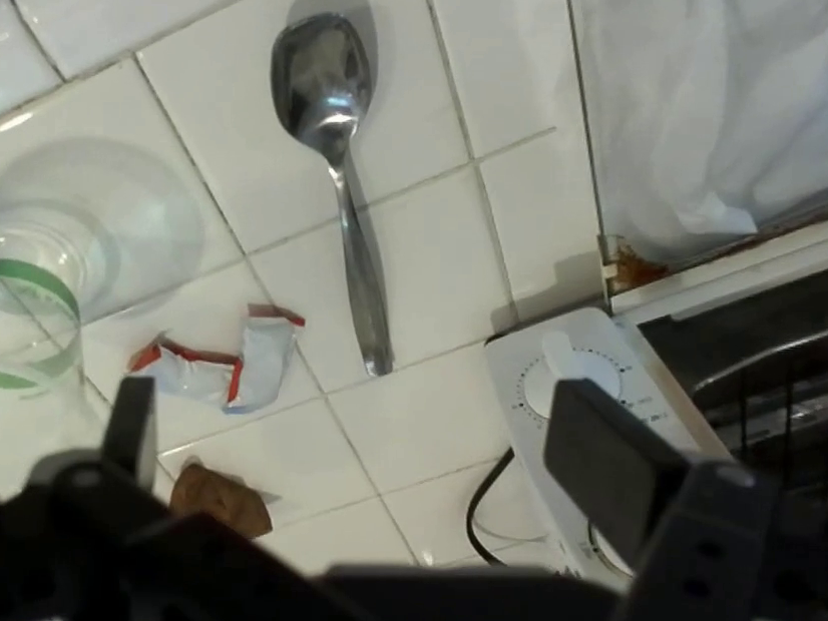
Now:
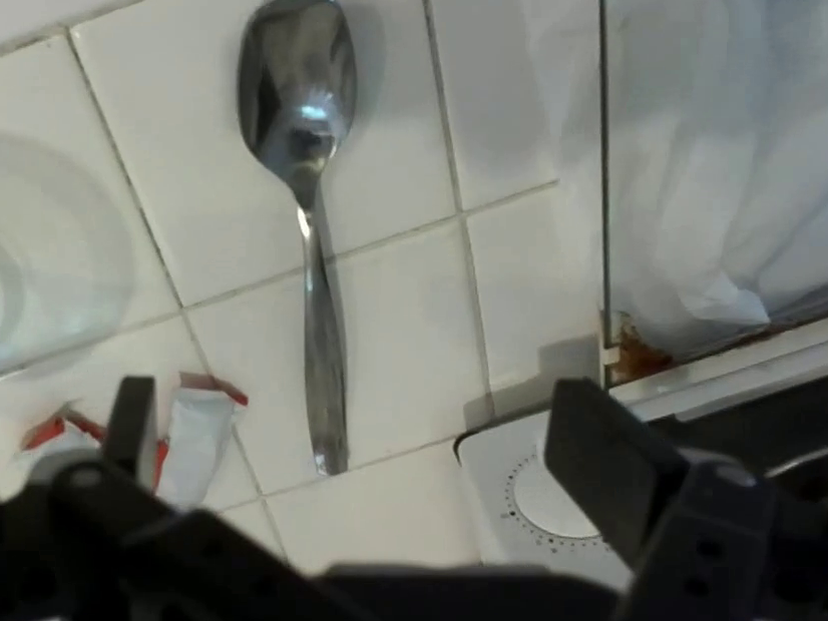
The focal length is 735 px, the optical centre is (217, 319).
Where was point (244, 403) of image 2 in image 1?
[301, 324]
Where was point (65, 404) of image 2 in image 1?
[159, 333]
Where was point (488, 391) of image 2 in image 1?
[511, 300]
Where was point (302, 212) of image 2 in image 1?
[333, 172]
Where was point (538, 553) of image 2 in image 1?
[542, 434]
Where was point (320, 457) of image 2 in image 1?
[369, 363]
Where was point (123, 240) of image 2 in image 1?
[193, 207]
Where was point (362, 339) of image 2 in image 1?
[396, 267]
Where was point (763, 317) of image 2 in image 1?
[751, 228]
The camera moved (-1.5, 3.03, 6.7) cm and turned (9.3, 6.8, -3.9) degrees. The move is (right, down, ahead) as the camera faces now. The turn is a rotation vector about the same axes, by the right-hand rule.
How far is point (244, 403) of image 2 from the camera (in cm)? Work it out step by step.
Same point in image 1: (301, 324)
Lens distortion: small
With the camera's turn undone = (301, 324) rotated by (-9.3, -6.8, 3.9) degrees = (209, 447)
Disparity in y = 447 - 403 = 44 px
Pixels from centre = 447 - 319 = 128 px
Depth = (focal length × move down - pixels from centre × move ahead) / disparity = (735 × 3.03 - 128 × 6.7) / 44 = (2227.05 - 857.6) / 44 = 1369.45 / 44 = 31.1 cm
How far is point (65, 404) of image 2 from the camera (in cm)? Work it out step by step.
Same point in image 1: (159, 333)
Lens distortion: small
With the camera's turn undone = (159, 333) rotated by (-9.3, -6.8, 3.9) degrees = (63, 448)
Disparity in y = 448 - 404 = 44 px
Pixels from centre = 448 - 319 = 129 px
Depth = (focal length × move down - pixels from centre × move ahead) / disparity = (735 × 3.03 - 129 × 6.7) / 44 = (2227.05 - 864.3) / 44 = 1362.75 / 44 = 31.0 cm
